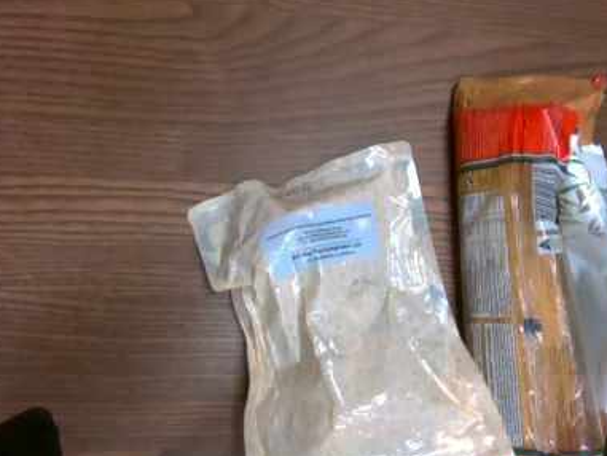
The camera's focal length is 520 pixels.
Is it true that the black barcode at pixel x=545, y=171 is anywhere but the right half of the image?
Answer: no
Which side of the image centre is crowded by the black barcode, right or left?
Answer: right
